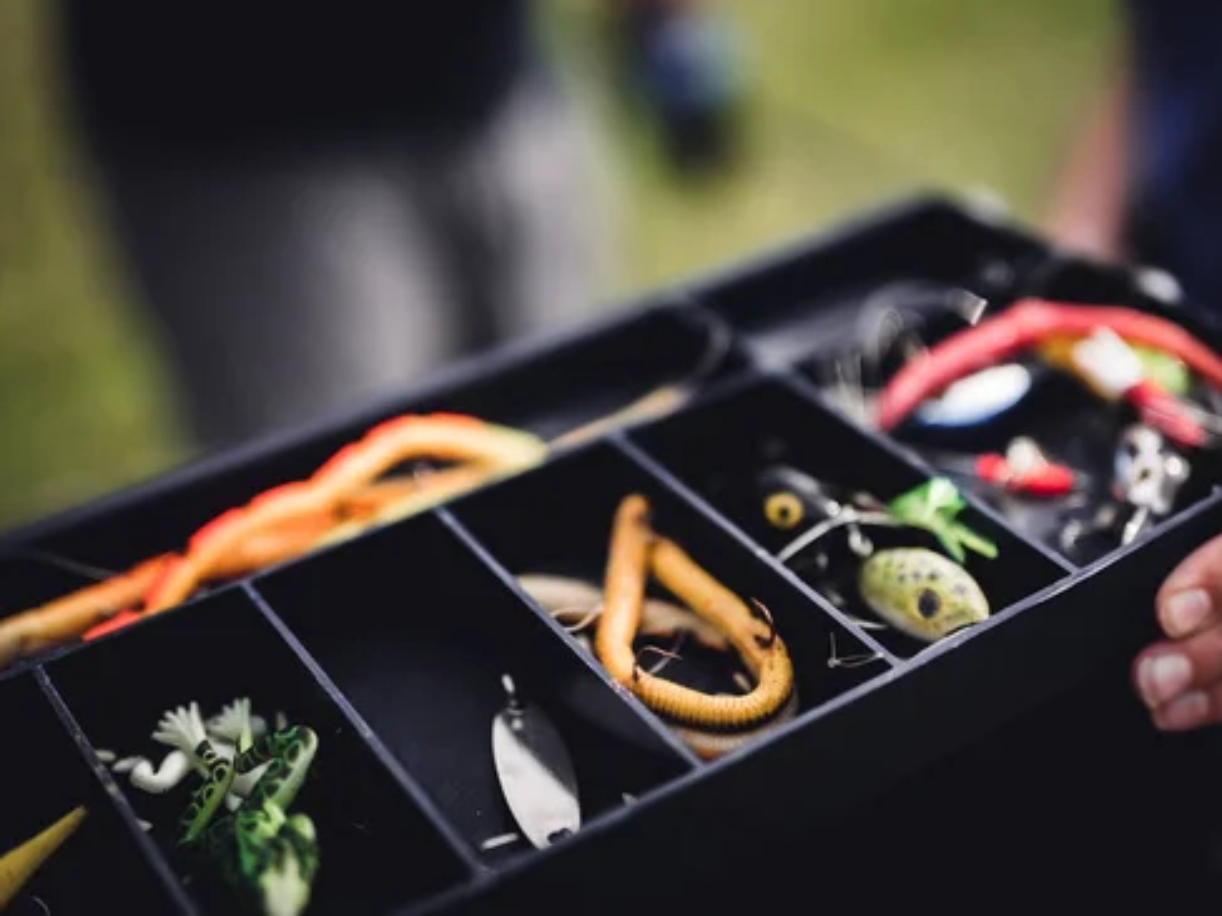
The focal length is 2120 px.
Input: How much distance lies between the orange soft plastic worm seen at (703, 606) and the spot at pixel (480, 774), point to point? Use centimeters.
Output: It's about 6.9 centimeters.
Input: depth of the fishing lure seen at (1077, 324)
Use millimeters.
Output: 585 millimeters, roughly.
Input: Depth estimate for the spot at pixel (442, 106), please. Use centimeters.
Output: Maybe 84.1 centimeters.
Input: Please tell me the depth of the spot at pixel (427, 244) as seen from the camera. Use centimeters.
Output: About 87.3 centimeters from the camera.
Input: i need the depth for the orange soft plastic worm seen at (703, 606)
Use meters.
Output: 0.526 meters from the camera.
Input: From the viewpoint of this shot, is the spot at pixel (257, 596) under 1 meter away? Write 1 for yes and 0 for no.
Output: 1
